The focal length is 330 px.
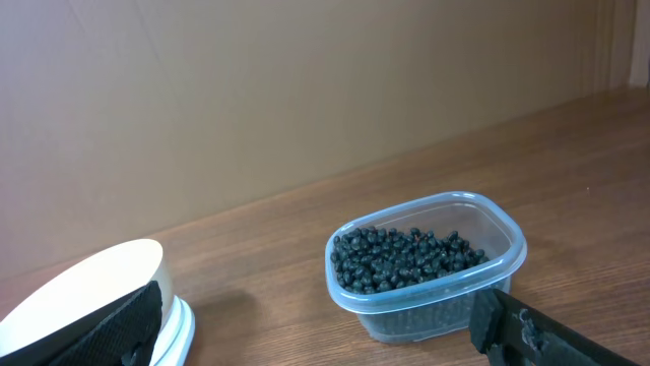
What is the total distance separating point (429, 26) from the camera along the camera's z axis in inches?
20.75

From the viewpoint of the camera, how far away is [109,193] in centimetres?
64.6

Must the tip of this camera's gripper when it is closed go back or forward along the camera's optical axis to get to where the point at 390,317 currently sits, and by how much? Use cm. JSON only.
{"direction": "forward", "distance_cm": 16.2}

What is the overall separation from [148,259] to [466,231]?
346 mm

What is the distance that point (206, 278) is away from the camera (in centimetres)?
47.5

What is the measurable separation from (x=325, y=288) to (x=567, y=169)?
346 mm

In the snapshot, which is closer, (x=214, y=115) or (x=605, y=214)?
(x=605, y=214)

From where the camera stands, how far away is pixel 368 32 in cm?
52.8

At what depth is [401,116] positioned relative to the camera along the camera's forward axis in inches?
23.41

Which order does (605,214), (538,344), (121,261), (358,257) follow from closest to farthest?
(538,344), (358,257), (605,214), (121,261)

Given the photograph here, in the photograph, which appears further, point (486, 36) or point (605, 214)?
point (486, 36)

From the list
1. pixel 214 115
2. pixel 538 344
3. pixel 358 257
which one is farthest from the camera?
pixel 214 115

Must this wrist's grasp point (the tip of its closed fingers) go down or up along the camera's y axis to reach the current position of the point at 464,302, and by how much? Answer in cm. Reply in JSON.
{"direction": "down", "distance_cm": 5.6}

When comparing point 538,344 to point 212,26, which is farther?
point 212,26

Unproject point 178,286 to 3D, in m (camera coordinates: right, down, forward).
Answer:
(-0.211, 0.153, 0.481)

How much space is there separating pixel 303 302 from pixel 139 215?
0.47 metres

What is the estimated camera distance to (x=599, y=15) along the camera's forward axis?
52.8cm

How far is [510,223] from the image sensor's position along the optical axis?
0.866 feet

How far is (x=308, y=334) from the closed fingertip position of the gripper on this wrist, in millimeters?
259

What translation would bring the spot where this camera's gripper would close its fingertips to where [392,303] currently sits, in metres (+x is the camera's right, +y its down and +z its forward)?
(0.052, 0.054, 0.145)

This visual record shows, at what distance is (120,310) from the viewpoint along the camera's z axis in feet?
0.25

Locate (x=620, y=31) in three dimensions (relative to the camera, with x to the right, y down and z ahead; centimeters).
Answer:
(49.3, -24.9, 54.0)

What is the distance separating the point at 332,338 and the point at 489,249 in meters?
0.17

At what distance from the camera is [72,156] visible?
0.61 meters

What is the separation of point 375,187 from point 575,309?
32.4 centimetres

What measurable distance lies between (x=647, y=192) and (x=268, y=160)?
52.8 centimetres

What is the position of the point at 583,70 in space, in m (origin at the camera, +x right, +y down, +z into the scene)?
(0.456, -0.194, 0.567)
